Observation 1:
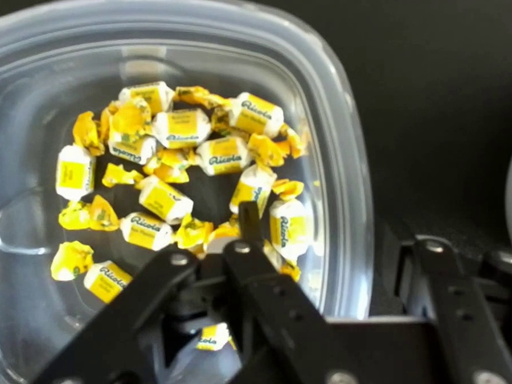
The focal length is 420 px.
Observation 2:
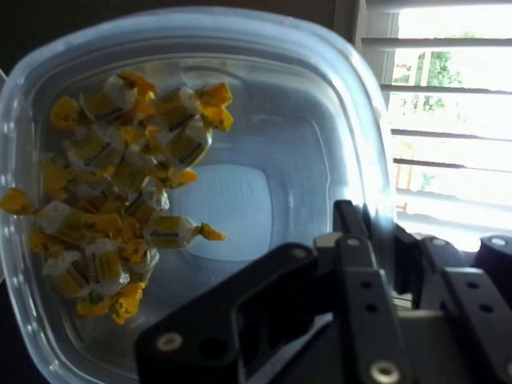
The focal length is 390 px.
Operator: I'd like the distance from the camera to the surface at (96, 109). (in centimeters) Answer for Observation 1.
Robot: roughly 18.7 cm
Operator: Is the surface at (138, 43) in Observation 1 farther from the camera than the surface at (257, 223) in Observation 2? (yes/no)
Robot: no
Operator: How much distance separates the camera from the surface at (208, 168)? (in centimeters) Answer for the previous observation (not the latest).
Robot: roughly 18.1 cm
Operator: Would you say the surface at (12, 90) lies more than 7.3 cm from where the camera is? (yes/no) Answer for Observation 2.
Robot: yes
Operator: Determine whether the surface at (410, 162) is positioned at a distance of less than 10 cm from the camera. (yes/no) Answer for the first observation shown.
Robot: no
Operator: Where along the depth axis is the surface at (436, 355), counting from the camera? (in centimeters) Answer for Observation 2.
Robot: roughly 8.0 cm
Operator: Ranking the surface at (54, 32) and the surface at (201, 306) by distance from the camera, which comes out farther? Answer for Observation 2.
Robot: the surface at (54, 32)
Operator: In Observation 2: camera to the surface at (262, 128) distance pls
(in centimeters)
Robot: roughly 21.6 cm
